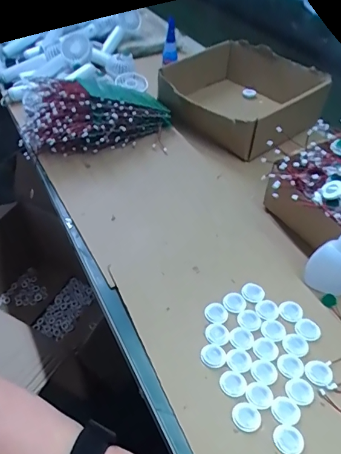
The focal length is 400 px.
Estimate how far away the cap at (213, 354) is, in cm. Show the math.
Edge pixels: (200, 356), (226, 356)
Actual span ≈ 2.5 cm
Span in pixels = 226 − 200 = 26 px
Depth = focal length × actual span ÷ span in pixels = 400 × 2.5 ÷ 26 = 38.5 cm
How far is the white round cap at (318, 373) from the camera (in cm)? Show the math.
Edge pixels: (304, 373), (332, 373)
Actual span ≈ 2.6 cm
Span in pixels = 332 − 304 = 28 px
Depth = focal length × actual span ÷ span in pixels = 400 × 2.6 ÷ 28 = 37.1 cm
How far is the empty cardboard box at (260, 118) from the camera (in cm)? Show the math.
Edge pixels: (166, 65), (309, 129)
Actual span ≈ 25.8 cm
Span in pixels = √((309 − 166)² + (129 − 65)²) = 157 px
Depth = focal length × actual span ÷ span in pixels = 400 × 25.8 ÷ 157 = 65.7 cm
